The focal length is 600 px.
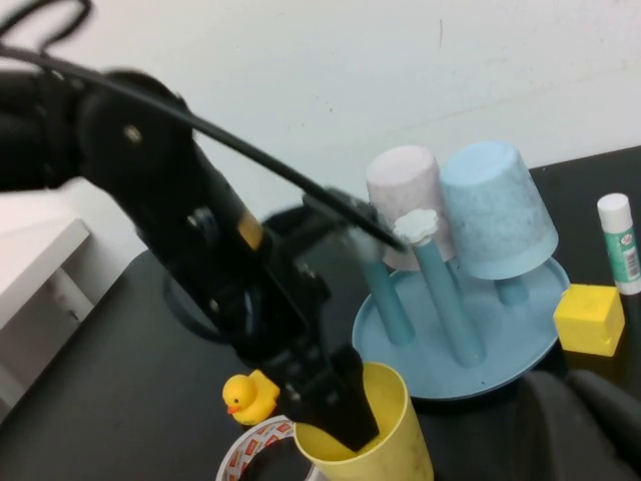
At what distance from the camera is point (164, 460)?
0.495 meters

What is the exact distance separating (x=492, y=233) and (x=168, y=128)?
0.713 ft

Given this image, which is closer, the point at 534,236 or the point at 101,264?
the point at 534,236

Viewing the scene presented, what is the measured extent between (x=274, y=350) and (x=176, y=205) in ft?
0.304

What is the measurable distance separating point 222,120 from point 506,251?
0.405m

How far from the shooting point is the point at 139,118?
248mm

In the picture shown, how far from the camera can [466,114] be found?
0.578m

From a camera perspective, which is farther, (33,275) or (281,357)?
(33,275)

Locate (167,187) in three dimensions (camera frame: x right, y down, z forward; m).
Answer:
(-0.063, -0.026, 0.264)

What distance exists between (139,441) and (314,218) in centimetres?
31.7

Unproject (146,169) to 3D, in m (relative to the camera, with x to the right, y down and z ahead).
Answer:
(-0.070, -0.033, 0.257)

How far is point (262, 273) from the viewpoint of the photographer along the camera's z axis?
11.59 inches

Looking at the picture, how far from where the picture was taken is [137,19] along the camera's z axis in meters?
0.641

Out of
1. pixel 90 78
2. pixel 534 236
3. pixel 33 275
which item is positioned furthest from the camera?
pixel 33 275

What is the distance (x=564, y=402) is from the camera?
0.321 ft

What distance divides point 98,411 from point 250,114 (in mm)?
346

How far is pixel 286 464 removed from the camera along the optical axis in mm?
417

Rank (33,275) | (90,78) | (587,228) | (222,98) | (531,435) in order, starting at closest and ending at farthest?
(531,435) → (90,78) → (587,228) → (222,98) → (33,275)

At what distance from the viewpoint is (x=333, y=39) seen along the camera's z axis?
57.6cm

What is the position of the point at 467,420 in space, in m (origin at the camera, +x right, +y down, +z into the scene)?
(0.098, 0.109, 0.385)

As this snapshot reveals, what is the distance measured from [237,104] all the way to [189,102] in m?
0.062

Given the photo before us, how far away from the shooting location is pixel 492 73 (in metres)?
0.545
